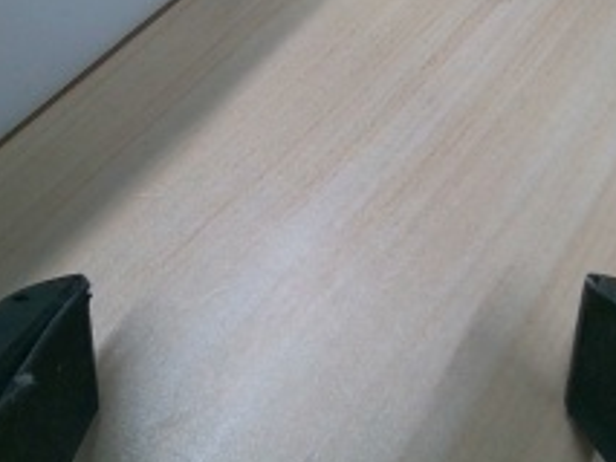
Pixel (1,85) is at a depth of 11.3 cm.
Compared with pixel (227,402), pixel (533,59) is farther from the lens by 4.8 cm.
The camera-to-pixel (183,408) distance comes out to 9.9 cm.
